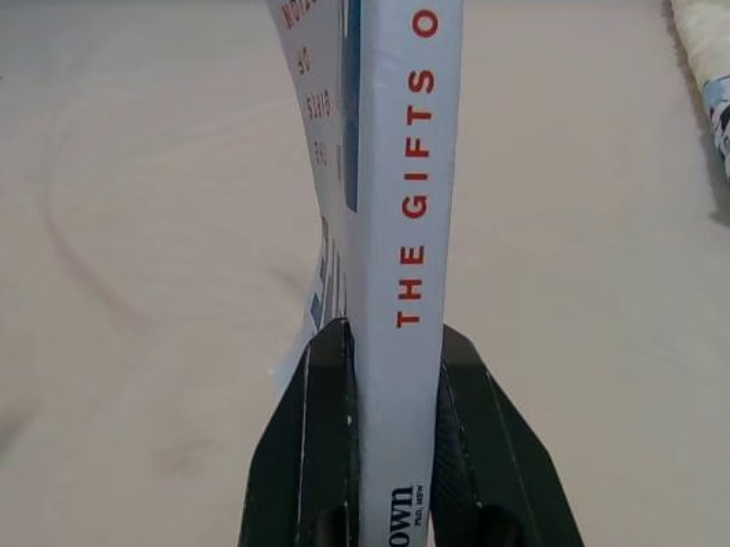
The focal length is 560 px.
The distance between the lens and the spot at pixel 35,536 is 24.3 centimeters.
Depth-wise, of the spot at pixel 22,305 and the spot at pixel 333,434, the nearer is the spot at pixel 333,434.
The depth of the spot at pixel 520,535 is 6.5 centimeters.
